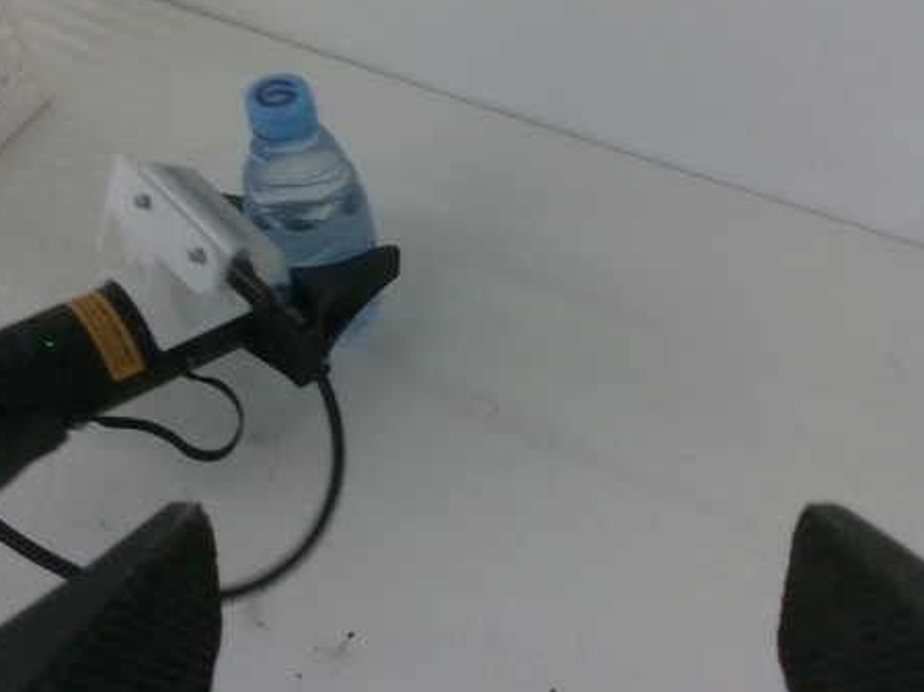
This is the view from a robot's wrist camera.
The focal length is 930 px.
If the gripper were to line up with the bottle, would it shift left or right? Left
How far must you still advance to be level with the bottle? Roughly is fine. 346 mm
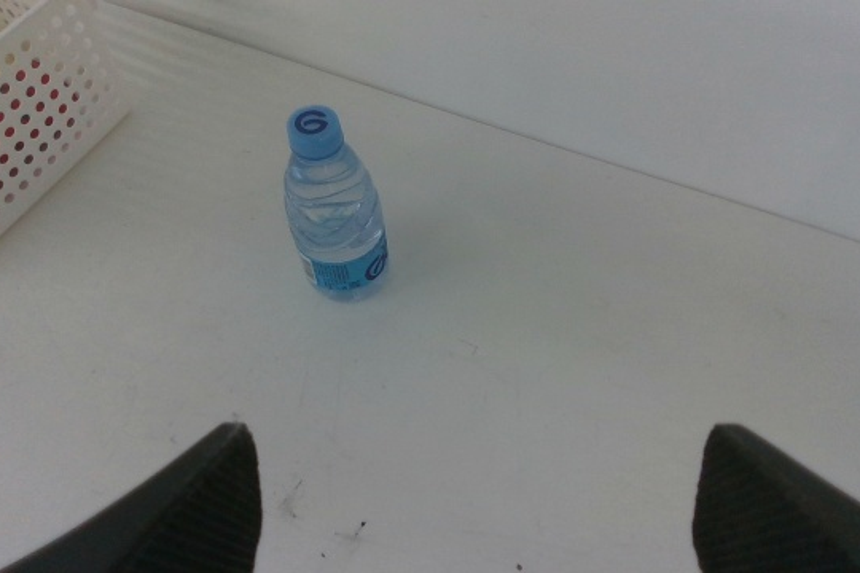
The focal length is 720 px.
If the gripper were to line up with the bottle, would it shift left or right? Left
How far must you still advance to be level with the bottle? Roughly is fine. 352 mm
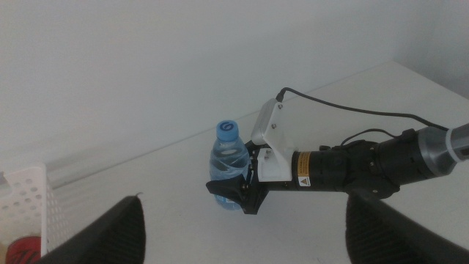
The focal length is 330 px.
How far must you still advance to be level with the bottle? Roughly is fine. 335 mm
